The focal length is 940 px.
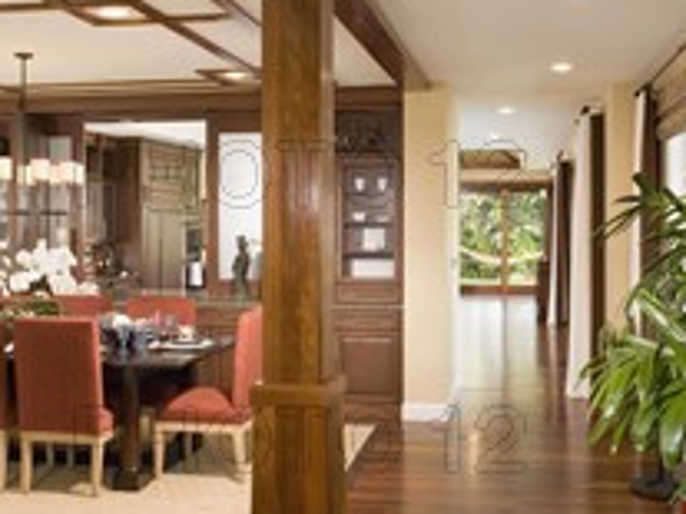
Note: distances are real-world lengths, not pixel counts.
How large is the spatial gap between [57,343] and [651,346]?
9.95ft

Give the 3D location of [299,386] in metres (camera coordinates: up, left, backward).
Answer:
(-0.42, 0.13, -3.02)

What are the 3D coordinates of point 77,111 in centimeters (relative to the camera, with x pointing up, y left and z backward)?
(113, 204, -745)

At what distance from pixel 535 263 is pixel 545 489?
13850mm

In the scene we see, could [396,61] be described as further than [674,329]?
Yes

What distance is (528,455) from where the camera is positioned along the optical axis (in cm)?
544

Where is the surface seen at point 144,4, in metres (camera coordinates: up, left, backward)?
(1.17, 0.92, -4.47)

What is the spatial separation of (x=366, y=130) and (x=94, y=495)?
3486 mm

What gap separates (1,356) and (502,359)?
6110 mm

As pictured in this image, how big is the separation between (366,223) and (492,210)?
36.1ft

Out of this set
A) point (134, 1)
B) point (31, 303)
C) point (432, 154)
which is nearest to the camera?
point (134, 1)

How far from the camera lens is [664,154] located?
229 inches

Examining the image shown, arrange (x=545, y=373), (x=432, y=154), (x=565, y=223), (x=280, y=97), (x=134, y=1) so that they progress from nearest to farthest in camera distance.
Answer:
1. (x=280, y=97)
2. (x=134, y=1)
3. (x=432, y=154)
4. (x=545, y=373)
5. (x=565, y=223)

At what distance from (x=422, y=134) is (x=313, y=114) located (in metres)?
3.79

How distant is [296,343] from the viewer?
3.03 meters

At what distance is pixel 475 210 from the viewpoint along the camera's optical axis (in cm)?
1800

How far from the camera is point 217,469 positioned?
207 inches

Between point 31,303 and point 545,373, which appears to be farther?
point 545,373

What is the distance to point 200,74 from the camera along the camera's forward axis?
21.3 feet

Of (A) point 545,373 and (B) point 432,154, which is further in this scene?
(A) point 545,373

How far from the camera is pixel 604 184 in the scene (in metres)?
7.07

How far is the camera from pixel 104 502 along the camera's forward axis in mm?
4629

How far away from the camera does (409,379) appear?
678cm
